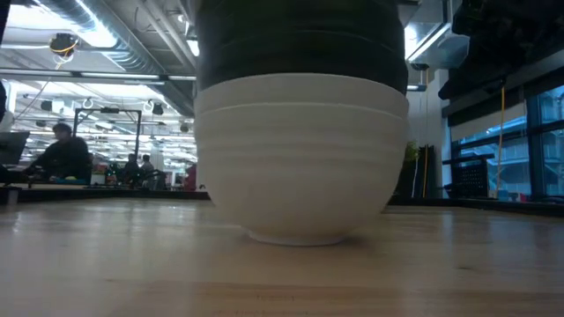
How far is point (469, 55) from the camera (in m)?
0.37
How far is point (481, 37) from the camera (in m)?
0.41
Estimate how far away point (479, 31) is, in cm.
39.8
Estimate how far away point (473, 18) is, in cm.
38.3
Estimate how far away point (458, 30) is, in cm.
42.1
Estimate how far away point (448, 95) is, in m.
0.39
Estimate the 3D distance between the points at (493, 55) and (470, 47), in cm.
3.1
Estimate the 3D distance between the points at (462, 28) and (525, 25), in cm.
13.7
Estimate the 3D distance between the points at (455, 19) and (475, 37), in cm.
6.4
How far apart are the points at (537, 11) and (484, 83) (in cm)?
10.9
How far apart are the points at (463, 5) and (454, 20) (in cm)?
2.3
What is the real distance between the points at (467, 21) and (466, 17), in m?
0.009
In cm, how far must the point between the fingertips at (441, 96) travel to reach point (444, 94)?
0.8
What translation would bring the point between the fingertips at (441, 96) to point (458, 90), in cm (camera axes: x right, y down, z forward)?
1.3, -0.4, -1.8
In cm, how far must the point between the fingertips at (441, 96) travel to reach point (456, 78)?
2.9
